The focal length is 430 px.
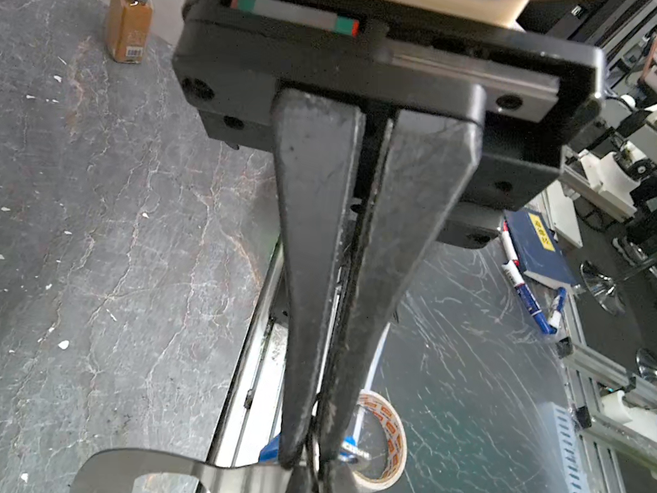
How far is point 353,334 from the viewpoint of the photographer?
94mm

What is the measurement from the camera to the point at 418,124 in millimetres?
92

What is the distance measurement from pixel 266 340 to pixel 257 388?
0.052 m

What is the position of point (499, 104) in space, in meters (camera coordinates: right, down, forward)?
(0.042, -0.033, 0.106)

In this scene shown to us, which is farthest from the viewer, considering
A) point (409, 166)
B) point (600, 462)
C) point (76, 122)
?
point (600, 462)

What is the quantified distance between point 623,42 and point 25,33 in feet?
2.559

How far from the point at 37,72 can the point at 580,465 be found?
33.85 inches

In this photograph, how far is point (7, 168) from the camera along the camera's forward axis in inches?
16.69

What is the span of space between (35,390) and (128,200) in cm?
20.7

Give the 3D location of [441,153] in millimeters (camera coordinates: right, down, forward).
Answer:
(24, -19, 92)

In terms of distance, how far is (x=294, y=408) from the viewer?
0.095 meters

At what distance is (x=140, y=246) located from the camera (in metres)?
0.452

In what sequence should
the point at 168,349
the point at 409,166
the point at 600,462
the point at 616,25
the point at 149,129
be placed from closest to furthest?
the point at 409,166
the point at 168,349
the point at 149,129
the point at 616,25
the point at 600,462

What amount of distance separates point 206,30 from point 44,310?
1.220ft

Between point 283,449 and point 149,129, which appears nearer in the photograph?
point 283,449

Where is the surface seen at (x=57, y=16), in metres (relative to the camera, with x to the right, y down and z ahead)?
(-0.367, -0.290, 0.568)

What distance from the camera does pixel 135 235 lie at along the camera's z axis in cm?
45.6

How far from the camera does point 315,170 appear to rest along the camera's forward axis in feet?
0.304

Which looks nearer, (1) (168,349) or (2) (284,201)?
(2) (284,201)

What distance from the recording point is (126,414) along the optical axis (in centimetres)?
36.3

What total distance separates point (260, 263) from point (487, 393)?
1.158ft

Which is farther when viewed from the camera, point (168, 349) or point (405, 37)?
point (168, 349)

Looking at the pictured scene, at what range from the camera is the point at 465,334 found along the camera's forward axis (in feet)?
2.066
